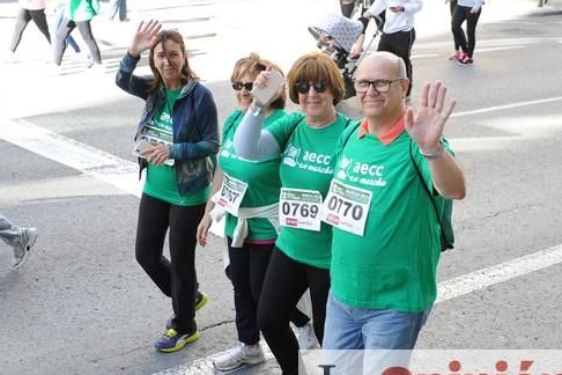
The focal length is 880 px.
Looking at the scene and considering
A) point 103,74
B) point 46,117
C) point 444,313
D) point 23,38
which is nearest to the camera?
point 444,313

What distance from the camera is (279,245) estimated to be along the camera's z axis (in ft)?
13.5

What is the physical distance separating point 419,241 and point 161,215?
6.03ft

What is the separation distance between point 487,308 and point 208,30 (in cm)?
1311

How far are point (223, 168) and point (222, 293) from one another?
5.57 ft

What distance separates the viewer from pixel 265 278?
4182 mm

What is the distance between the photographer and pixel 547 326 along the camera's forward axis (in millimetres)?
5430

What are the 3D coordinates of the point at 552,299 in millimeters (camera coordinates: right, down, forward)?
(1810, 746, 5831)

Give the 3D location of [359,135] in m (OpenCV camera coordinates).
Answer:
(0.32, -0.21, 3.64)

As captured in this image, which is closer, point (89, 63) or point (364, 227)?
point (364, 227)

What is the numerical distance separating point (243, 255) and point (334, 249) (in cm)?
90

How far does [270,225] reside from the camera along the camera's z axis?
171 inches

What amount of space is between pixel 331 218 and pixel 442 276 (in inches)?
110

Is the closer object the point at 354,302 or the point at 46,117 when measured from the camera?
the point at 354,302

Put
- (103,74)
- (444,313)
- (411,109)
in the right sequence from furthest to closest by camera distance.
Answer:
1. (103,74)
2. (444,313)
3. (411,109)

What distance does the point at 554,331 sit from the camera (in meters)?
5.37

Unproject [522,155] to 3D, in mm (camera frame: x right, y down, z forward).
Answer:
(2560, -336, 9247)

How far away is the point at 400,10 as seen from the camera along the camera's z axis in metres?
11.8

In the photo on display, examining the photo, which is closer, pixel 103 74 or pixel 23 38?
pixel 103 74

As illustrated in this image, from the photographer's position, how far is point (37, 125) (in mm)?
10025

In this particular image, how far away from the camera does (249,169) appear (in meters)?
4.26

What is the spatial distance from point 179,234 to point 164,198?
0.70 feet

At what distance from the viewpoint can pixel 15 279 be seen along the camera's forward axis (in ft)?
20.0
